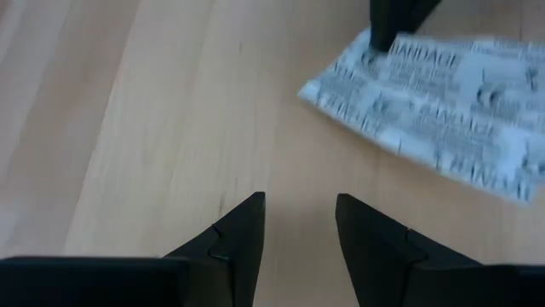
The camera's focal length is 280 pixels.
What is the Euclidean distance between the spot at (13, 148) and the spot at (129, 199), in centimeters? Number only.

8.0

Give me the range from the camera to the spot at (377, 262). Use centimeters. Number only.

7.2

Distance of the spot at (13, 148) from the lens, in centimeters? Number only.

15.0

